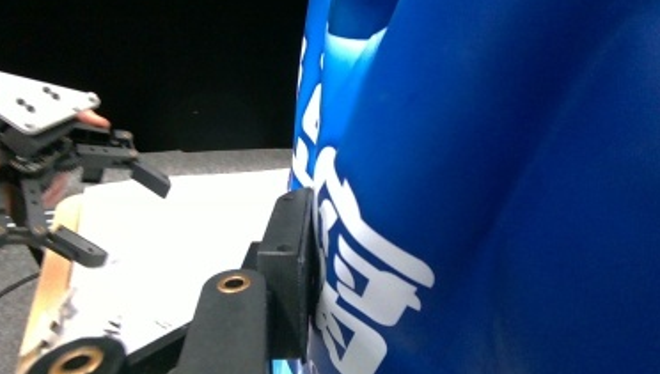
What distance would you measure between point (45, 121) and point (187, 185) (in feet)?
0.717

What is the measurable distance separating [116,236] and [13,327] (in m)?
0.846

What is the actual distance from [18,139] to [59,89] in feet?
0.158

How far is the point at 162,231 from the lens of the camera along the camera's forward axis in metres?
0.433

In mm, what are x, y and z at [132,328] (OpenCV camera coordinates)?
(-175, 126, 341)

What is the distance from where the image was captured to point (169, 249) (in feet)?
1.365

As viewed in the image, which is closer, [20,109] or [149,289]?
[20,109]

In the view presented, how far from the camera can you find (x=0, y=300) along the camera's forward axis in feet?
3.331

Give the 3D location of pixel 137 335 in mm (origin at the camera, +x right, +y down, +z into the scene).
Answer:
(-168, 131, 338)

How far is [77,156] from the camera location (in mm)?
329

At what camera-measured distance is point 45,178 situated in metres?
0.305

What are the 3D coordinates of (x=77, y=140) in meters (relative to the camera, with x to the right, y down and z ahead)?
(-0.217, -0.040, 0.333)

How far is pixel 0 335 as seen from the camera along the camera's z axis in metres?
0.952

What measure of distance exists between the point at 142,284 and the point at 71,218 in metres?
0.149

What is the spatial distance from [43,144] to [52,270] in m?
0.171

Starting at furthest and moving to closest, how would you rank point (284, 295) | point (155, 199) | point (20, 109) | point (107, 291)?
point (155, 199), point (107, 291), point (20, 109), point (284, 295)

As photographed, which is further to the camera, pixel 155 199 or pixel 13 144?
pixel 155 199

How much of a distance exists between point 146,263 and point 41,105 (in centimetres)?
18.0

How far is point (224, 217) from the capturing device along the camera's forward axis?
1.526 feet

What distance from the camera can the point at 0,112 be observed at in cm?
26.2

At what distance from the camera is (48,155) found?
307 millimetres

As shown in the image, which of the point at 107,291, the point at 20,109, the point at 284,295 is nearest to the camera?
the point at 284,295

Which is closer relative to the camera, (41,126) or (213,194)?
(41,126)
